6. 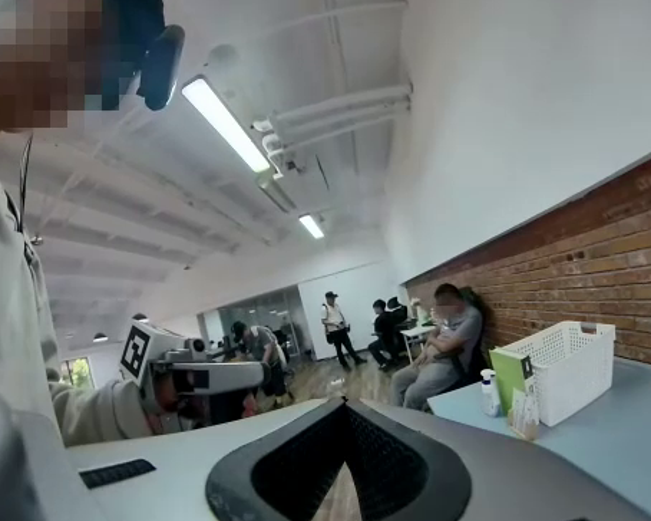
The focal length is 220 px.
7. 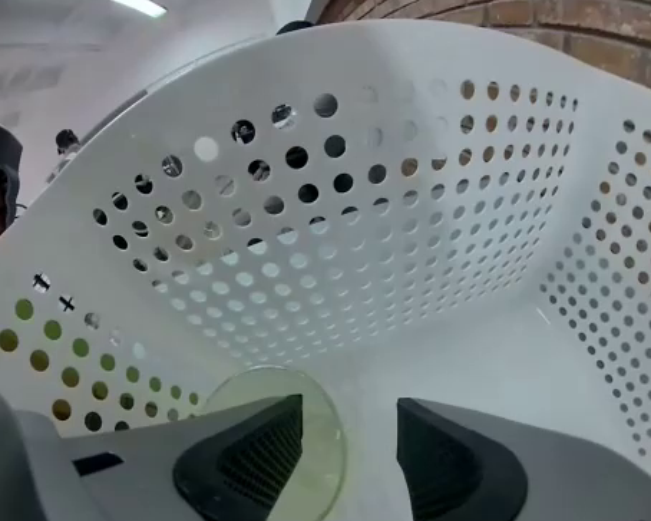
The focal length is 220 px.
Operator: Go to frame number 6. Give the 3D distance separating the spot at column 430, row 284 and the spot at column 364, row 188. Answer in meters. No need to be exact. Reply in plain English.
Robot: It comes to 1.9 meters.
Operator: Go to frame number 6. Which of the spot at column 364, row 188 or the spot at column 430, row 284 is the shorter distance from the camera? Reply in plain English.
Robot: Pretty sure it's the spot at column 430, row 284.
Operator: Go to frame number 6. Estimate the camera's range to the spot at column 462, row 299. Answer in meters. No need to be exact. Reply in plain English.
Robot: Looks like 1.5 meters.
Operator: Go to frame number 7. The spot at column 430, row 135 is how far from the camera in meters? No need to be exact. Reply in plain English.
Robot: Roughly 0.1 meters from the viewpoint.
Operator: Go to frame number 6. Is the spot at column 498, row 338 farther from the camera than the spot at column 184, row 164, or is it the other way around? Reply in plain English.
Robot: The spot at column 184, row 164, it's more distant.
